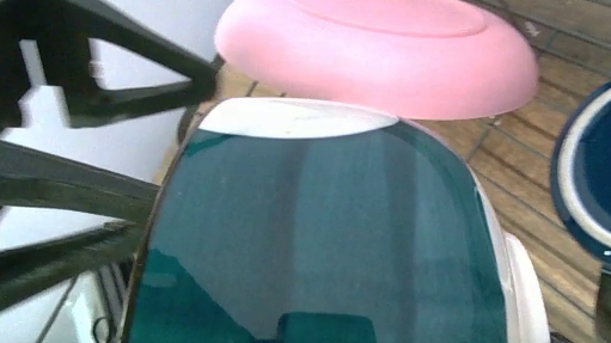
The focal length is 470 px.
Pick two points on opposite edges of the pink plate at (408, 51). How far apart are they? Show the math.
Actual span: about 17.7 cm
Edge pixels: (222, 16), (536, 77)
Span in the image = sqrt((536 - 222)^2 + (77 - 16)^2) = 320 px
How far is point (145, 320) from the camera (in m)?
0.065
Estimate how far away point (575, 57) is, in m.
0.308
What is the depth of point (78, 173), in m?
0.126
